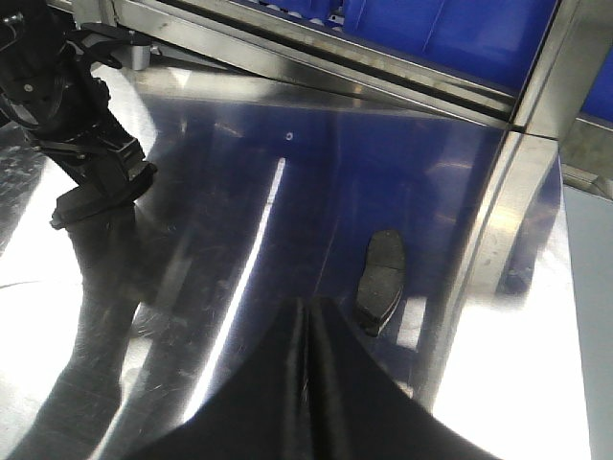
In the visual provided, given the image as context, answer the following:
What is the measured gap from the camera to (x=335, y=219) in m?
0.440

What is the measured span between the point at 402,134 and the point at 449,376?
1.087 feet

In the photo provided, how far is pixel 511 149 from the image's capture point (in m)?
0.575

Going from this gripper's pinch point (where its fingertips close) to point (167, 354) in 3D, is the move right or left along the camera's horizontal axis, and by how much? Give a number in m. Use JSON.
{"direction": "left", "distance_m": 0.095}

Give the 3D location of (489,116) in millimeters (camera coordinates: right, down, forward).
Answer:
(244, -130, 632)

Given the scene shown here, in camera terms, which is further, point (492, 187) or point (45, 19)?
point (492, 187)

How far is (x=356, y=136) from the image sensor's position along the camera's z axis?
1.893ft

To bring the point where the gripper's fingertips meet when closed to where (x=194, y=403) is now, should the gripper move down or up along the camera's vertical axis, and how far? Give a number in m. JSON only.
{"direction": "down", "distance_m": 0.090}

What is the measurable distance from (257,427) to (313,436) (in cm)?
1.5

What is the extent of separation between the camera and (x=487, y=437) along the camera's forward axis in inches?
12.20

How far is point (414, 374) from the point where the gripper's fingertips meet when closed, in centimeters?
23.6

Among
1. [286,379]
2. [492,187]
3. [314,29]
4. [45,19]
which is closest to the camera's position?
[286,379]

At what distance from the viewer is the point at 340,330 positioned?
10.0cm

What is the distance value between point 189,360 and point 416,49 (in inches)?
21.19

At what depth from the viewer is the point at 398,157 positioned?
55.2 cm

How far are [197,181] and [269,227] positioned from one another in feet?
0.365

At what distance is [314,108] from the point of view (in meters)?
0.618

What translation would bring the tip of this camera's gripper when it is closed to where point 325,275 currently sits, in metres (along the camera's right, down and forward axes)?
(0.016, 0.020, 0.265)

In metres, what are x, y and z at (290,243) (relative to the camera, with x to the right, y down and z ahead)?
(-0.013, 0.026, 0.410)

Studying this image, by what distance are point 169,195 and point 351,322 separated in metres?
0.226

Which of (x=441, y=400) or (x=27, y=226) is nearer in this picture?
(x=441, y=400)

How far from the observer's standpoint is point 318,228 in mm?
429

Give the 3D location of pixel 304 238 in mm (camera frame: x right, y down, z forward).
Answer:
(-2, 21, 417)

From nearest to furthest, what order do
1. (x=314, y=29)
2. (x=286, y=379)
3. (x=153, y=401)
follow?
1. (x=286, y=379)
2. (x=153, y=401)
3. (x=314, y=29)

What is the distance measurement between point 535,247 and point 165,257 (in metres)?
0.336

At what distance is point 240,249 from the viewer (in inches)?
15.78
